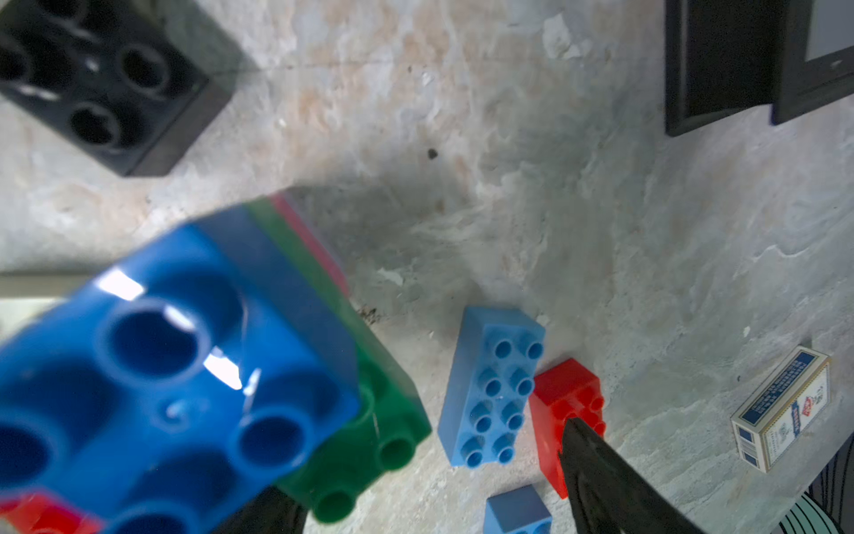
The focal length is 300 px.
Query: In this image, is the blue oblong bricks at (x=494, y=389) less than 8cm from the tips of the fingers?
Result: yes
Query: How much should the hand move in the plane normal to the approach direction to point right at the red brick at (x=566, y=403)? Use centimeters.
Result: 6.3cm right and 3.4cm down
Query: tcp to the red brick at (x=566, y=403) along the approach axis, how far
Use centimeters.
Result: around 4.0cm
